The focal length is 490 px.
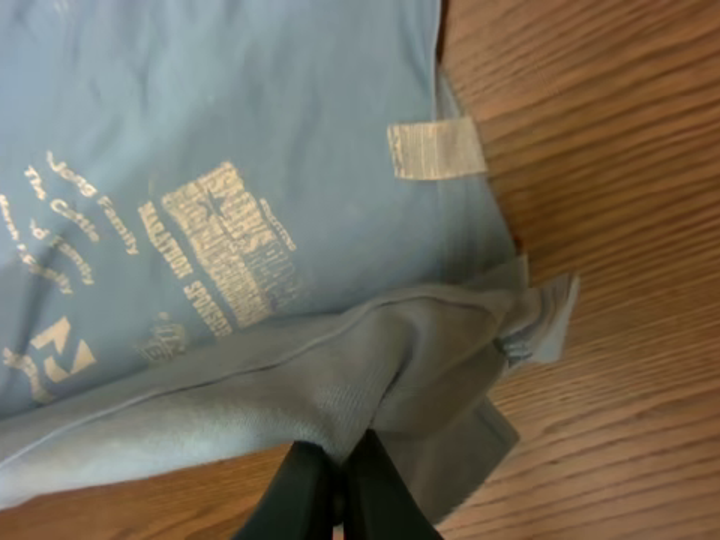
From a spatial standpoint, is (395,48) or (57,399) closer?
(395,48)

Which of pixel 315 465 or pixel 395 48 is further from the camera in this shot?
pixel 395 48

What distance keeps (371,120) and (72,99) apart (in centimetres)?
17.8

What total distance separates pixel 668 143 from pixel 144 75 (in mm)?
265

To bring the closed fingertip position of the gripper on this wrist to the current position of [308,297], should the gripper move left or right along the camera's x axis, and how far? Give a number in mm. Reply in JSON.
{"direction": "left", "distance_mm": 25}

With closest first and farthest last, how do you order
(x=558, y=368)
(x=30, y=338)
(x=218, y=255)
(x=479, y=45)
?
1. (x=479, y=45)
2. (x=558, y=368)
3. (x=218, y=255)
4. (x=30, y=338)

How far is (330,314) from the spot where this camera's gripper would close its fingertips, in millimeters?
180

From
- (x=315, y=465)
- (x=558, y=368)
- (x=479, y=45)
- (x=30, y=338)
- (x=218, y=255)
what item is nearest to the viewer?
(x=315, y=465)

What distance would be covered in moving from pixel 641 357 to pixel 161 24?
0.992ft

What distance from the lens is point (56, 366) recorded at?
326mm

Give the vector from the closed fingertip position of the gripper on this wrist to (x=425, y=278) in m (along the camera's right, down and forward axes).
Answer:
(0.039, -0.030, 0.164)

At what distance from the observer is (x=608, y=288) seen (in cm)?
24.3

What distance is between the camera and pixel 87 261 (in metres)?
0.30

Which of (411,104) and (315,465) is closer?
(315,465)

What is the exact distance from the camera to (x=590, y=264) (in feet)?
0.79

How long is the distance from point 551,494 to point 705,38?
235mm

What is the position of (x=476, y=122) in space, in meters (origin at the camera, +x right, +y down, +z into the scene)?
(0.056, -0.071, 0.236)

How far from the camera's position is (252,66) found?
0.25 m

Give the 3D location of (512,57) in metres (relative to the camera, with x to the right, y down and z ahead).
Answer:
(0.070, -0.098, 0.226)

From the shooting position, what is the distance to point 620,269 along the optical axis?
239 mm

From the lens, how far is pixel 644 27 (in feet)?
0.70

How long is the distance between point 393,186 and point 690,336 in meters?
0.16

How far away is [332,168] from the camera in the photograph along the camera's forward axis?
255 mm

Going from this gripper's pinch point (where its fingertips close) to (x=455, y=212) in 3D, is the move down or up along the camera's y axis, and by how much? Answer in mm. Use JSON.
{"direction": "up", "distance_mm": 64}

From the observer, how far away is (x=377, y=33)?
0.23m

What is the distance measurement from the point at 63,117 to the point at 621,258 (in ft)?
1.04

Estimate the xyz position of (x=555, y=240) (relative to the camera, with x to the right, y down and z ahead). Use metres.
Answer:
(0.095, -0.014, 0.242)
